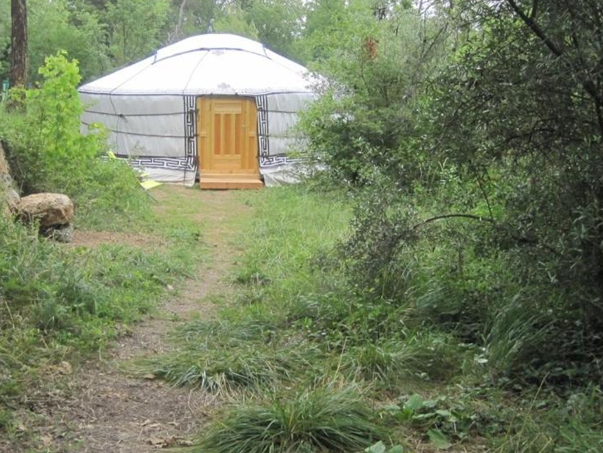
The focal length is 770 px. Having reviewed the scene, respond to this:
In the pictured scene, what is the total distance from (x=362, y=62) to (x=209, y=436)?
8.96 m

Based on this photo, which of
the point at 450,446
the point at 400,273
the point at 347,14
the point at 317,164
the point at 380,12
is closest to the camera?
the point at 450,446

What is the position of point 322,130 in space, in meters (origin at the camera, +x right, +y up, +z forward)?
(0.32, 1.46, 11.82)

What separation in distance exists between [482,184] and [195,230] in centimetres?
497

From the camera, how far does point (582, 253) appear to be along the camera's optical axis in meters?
3.50

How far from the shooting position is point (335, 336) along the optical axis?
4545 mm

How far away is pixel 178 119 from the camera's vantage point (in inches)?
559

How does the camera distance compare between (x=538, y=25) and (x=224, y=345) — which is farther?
(x=224, y=345)

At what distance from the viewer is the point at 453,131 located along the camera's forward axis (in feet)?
13.2

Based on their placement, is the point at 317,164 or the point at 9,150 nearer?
the point at 9,150

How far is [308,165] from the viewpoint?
12.4m

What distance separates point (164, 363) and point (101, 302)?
999 mm

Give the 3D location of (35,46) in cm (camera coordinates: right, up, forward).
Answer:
(-697, 472, 1985)

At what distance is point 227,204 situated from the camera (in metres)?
11.5

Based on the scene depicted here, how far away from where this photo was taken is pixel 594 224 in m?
3.42

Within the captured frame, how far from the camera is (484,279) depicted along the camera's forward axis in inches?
191

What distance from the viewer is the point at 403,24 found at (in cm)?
785

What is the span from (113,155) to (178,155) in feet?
13.1

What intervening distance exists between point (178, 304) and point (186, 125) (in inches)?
350

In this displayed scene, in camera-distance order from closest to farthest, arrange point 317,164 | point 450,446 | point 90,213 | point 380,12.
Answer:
point 450,446
point 380,12
point 90,213
point 317,164

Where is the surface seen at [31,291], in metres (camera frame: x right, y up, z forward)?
(-1.66, -0.40, 4.68)

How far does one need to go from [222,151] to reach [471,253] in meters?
10.2

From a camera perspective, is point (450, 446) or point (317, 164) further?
point (317, 164)
